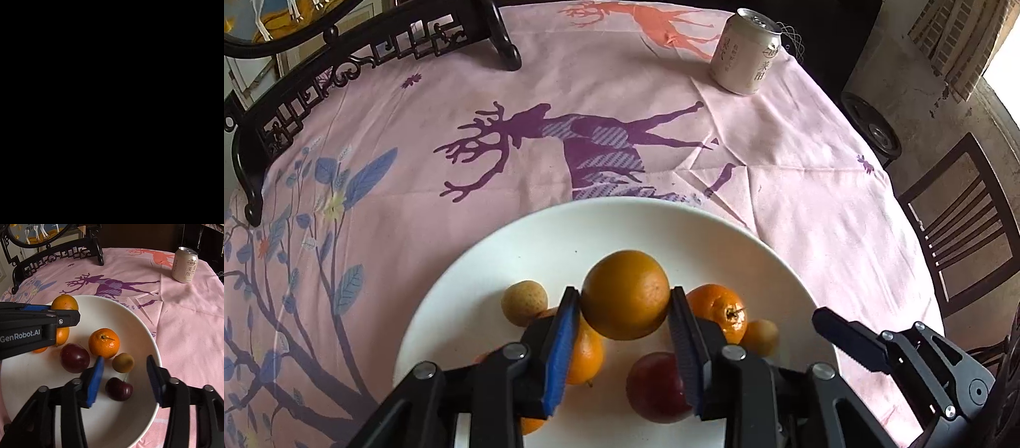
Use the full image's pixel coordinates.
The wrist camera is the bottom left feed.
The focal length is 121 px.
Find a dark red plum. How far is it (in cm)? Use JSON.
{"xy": [74, 357], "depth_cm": 13.0}
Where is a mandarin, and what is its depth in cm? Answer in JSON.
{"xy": [104, 343], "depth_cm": 14.0}
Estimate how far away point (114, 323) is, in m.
0.18
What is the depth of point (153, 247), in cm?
81.1
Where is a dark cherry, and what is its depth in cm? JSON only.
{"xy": [119, 389], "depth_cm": 11.5}
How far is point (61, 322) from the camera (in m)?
0.10
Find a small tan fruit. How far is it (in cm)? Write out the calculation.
Location: (123, 363)
Edge pixels: (115, 370), (131, 355)
Apparent size = √((131 - 115)² + (370 - 355)²) = 22 px
Actual size ≈ 2.7 cm
Depth = focal length · actual size / apparent size = 121 · 2.7 / 22 = 14.9 cm
